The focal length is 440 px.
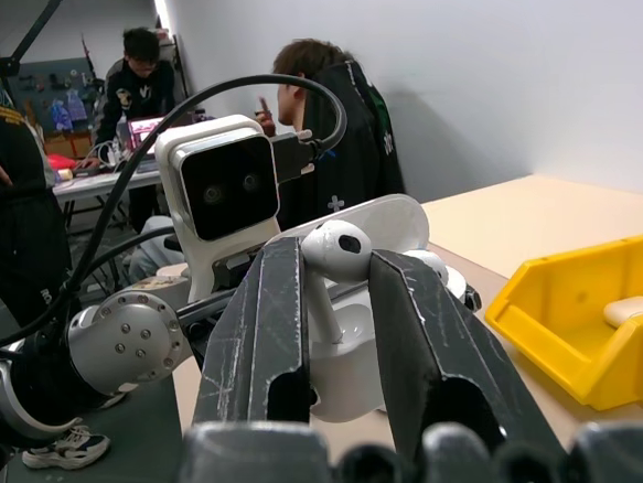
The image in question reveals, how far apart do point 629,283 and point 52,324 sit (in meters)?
0.473

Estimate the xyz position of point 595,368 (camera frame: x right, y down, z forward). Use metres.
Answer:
(0.180, 0.084, 0.297)

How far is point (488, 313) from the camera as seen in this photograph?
39.6 cm

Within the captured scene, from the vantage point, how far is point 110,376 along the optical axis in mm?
244

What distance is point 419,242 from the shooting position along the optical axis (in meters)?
0.136

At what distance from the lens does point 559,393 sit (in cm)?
33.3

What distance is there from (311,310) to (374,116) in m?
1.150

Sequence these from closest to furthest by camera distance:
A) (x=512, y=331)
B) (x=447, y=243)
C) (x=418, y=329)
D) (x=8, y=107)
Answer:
1. (x=418, y=329)
2. (x=512, y=331)
3. (x=447, y=243)
4. (x=8, y=107)

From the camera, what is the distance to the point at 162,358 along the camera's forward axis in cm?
24.4

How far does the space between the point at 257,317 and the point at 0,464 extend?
10.64 inches

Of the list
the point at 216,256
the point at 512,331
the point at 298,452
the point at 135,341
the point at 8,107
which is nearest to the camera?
the point at 298,452

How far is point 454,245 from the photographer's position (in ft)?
2.079

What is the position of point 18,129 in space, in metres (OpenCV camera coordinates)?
(-0.783, -0.289, 1.088)

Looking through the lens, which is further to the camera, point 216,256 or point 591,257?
point 591,257

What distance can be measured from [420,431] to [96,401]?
24.7 cm

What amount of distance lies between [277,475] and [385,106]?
1275 millimetres

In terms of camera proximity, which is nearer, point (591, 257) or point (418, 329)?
point (418, 329)

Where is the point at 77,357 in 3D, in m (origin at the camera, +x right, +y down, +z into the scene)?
(-0.137, 0.065, 0.241)

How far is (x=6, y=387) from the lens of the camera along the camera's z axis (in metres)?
0.237

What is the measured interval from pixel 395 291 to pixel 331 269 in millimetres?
21

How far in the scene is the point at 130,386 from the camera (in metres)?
0.253

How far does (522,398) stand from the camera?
60mm

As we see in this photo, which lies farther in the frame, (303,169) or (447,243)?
(447,243)
